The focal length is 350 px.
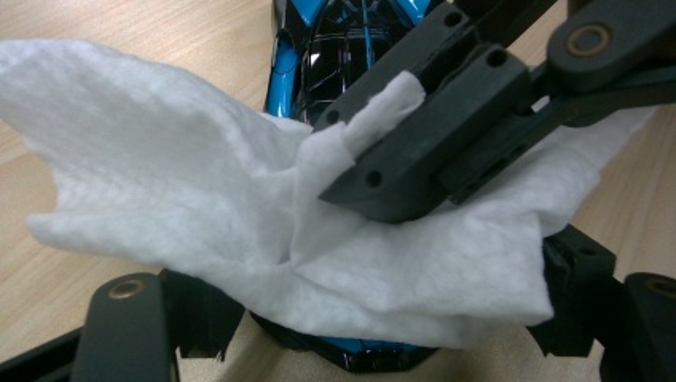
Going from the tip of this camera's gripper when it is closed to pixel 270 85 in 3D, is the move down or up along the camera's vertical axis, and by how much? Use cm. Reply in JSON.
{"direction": "up", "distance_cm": 4.2}

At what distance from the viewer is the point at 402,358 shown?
8.6 centimetres

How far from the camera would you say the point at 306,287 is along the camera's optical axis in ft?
0.235

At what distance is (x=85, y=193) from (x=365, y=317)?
6.1 cm

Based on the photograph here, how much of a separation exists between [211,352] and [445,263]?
48 mm

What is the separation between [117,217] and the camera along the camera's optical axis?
0.065m

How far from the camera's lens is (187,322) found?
0.065 metres

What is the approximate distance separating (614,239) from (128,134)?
0.453ft

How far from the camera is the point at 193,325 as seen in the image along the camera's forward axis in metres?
0.065

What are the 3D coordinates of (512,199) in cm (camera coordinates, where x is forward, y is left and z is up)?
(6.1, -3.1, -0.1)

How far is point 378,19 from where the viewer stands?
0.111 meters

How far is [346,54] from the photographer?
10.2 cm

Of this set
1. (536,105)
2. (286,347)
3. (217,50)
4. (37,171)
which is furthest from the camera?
(217,50)

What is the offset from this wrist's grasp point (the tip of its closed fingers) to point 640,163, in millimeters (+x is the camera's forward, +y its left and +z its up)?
(12, -100, 18)

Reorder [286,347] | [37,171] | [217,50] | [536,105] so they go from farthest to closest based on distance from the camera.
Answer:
[217,50] > [37,171] > [286,347] > [536,105]

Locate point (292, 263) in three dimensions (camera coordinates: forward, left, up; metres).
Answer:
(0.070, 0.009, -0.015)

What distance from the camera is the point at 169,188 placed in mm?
68

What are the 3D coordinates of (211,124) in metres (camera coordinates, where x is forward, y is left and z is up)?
(0.062, 0.023, 0.012)

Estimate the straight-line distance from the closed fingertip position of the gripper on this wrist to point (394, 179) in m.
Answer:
0.061

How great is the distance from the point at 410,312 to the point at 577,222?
0.079 m

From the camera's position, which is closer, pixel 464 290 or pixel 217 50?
pixel 464 290

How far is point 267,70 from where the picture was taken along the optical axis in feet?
0.485

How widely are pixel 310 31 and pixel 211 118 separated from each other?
69 millimetres

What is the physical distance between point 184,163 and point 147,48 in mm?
120

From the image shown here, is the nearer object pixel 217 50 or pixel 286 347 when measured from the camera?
pixel 286 347

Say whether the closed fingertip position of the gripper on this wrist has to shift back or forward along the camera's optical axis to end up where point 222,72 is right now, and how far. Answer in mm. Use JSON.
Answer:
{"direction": "forward", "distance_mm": 34}

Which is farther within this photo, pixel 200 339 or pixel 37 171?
pixel 37 171
